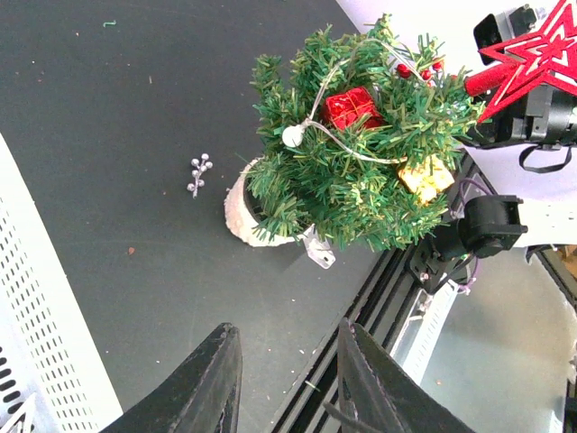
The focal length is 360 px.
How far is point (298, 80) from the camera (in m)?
0.280
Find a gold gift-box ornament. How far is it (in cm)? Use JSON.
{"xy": [425, 176], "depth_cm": 26.9}
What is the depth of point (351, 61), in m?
0.262
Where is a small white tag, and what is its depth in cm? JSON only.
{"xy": [318, 249], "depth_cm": 42.3}
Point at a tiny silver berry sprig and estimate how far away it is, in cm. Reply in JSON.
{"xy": [198, 173], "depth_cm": 41.8}
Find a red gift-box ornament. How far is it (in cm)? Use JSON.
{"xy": [352, 106], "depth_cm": 25.7}
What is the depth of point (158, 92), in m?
0.435
